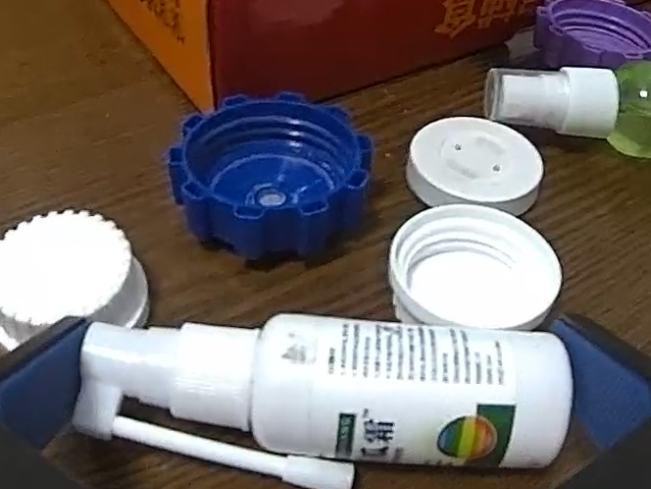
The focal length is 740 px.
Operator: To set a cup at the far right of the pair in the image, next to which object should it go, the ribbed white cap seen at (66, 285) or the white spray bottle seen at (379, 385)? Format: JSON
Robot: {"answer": "the white spray bottle"}
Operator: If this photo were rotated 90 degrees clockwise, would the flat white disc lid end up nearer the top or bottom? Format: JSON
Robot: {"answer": "bottom"}
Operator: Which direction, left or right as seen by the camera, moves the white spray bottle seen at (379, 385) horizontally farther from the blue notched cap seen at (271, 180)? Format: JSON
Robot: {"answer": "right"}
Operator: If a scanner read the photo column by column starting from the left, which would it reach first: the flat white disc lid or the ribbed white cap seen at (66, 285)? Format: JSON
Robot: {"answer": "the ribbed white cap"}
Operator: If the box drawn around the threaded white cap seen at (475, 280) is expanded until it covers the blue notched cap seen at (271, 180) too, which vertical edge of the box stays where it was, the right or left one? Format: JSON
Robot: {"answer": "right"}
